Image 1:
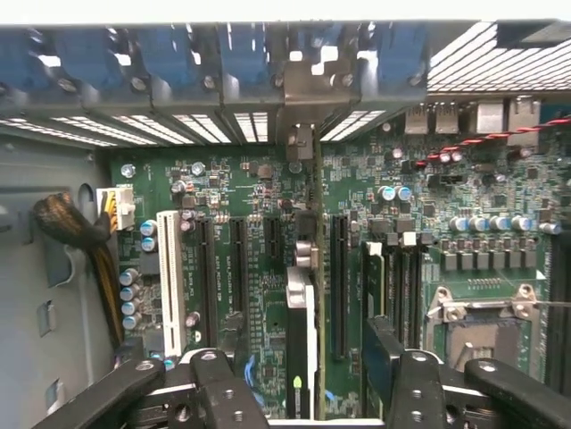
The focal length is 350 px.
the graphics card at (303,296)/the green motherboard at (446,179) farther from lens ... green motherboard
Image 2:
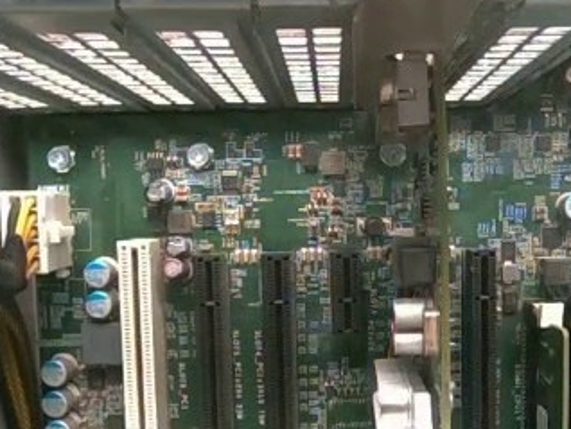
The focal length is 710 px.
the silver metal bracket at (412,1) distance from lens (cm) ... 11.0
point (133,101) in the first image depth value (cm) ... 10.2
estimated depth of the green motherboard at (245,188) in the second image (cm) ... 22.0
